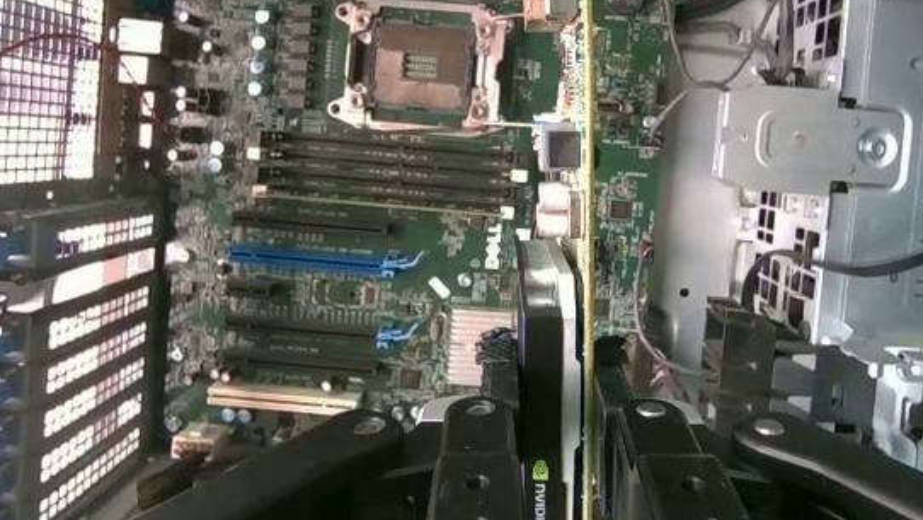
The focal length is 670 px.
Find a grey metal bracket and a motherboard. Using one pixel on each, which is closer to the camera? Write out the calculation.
Grey metal bracket: pixel (787, 140), depth ≈ 31.1 cm
Motherboard: pixel (372, 127), depth ≈ 38.8 cm
Depths: 31.1 < 38.8
Closer: grey metal bracket
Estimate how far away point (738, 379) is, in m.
0.32
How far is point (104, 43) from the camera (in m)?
0.35
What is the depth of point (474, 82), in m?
0.39
